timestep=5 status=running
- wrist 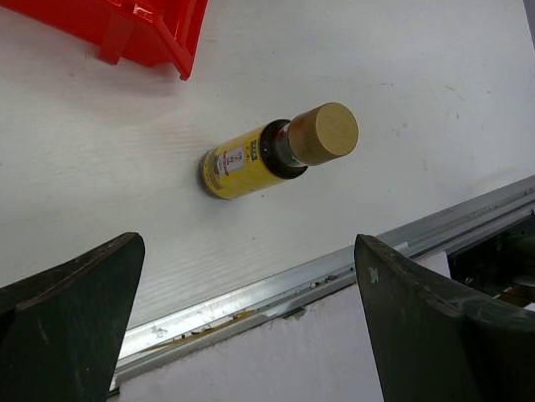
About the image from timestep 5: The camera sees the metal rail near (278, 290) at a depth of 347 mm.
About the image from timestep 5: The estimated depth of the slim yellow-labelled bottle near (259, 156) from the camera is 232 mm.
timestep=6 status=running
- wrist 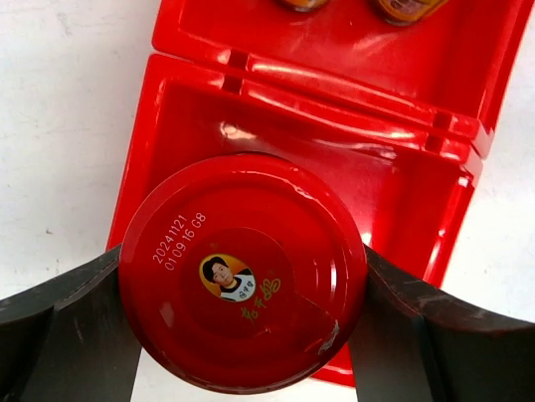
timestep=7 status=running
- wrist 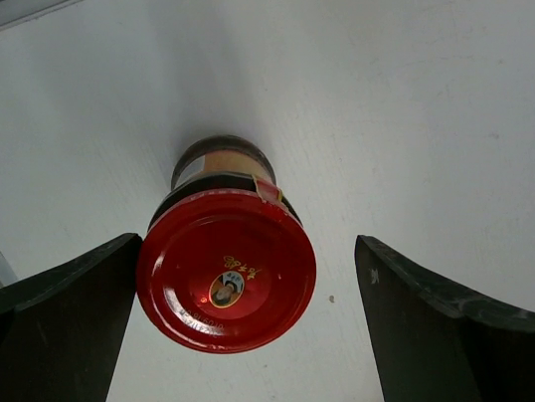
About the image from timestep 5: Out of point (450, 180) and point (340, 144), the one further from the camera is point (450, 180).
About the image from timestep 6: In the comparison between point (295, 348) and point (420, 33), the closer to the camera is point (295, 348).
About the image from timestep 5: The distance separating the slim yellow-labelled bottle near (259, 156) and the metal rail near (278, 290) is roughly 157 mm.
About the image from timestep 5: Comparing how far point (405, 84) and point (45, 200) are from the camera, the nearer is point (45, 200).
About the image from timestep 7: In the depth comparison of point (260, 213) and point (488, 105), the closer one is point (260, 213).
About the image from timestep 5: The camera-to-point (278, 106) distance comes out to 362 mm.
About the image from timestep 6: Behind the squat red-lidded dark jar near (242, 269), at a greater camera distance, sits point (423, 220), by 122 mm.
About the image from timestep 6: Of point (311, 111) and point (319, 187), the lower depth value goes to point (319, 187).
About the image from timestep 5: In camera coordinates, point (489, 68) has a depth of 538 mm.
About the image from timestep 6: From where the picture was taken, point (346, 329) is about 104 mm away.
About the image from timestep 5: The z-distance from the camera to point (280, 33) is 371 mm.
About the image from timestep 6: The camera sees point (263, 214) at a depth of 100 mm.
